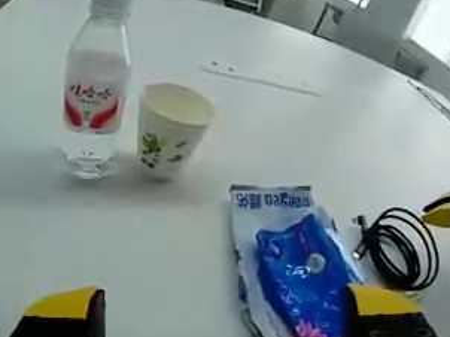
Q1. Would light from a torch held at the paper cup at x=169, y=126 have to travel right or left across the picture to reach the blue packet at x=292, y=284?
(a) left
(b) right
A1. b

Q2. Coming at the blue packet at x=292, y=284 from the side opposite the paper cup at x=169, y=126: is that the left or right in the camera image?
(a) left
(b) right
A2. b

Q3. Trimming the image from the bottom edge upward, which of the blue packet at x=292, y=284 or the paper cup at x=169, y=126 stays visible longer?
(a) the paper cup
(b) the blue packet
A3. a

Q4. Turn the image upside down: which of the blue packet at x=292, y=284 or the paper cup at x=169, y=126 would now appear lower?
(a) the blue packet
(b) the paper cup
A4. b

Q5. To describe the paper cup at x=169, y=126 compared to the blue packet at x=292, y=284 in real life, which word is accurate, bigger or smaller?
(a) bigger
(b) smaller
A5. b

